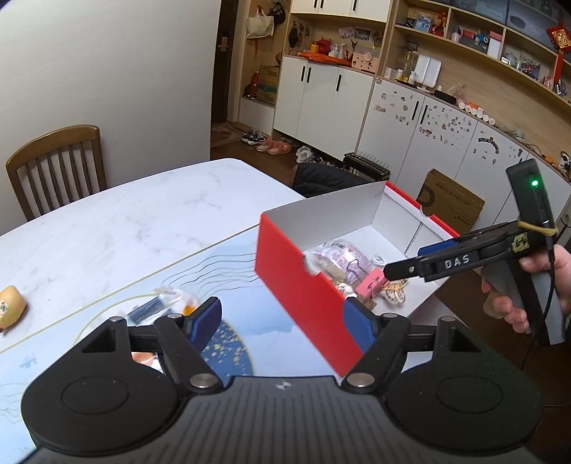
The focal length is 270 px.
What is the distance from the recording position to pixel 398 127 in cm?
171.4

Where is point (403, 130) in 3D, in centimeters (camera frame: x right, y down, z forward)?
(87.4, -77.9, 169.1)

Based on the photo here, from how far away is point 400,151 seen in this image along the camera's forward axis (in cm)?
178.2

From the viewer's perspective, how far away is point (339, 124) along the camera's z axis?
6.812 ft

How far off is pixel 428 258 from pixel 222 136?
2875 millimetres

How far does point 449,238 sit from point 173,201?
0.527 meters

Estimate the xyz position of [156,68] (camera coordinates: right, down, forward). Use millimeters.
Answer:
(-556, -743, 904)

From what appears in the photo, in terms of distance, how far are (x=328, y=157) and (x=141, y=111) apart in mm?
1755

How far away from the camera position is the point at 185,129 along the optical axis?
120.4 centimetres

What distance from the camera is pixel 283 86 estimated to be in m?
2.309

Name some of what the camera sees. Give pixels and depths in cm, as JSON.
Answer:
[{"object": "table", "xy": [125, 221], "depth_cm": 44.7}]

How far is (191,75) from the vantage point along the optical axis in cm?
104.6

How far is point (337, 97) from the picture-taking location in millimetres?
1966

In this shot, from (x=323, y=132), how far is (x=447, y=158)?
110.7cm

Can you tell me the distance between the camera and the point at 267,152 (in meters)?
2.565

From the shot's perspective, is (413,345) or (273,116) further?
(273,116)

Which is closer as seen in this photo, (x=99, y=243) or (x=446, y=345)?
(x=446, y=345)

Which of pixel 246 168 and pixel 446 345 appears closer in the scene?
pixel 446 345
